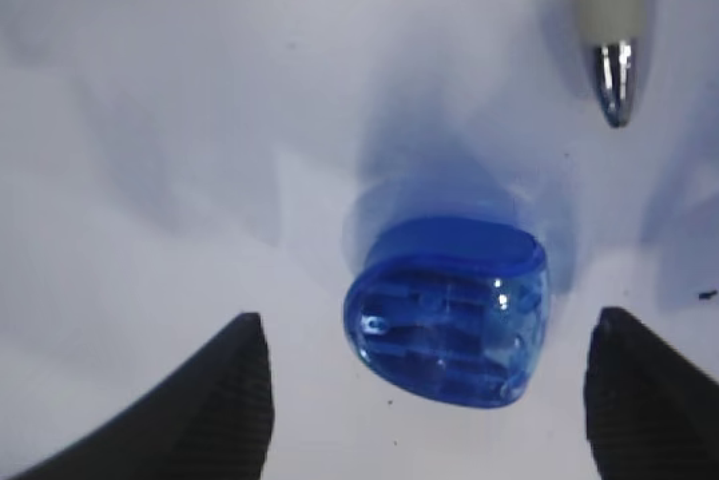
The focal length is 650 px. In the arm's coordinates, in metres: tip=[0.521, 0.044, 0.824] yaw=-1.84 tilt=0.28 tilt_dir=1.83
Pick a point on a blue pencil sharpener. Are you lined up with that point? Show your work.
Blue pencil sharpener: at (448, 317)
Where the gripper would land: (429, 309)
Error right in the image ≈ 0.004 m
Error up in the image ≈ -0.002 m
Image right, in the arm's axes = (cos(yaw), sin(yaw)) = (cos(-1.84), sin(-1.84)) = (-0.266, -0.964)
Image up, in the arm's axes = (-sin(yaw), cos(yaw)) = (0.964, -0.266)
Move = error right × image right + error up × image up = 0.004 × (-0.266, -0.964) + (-0.002) × (0.964, -0.266) = (-0.003, -0.003) m
Target = tip + move = (0.521, 0.044) + (-0.003, -0.003) = (0.518, 0.041) m
Distance to move = √((-0.003)² + (-0.003)²) = 0.004 m
Lined up (within 0.02 m)? 0.004 < 0.02, so yes
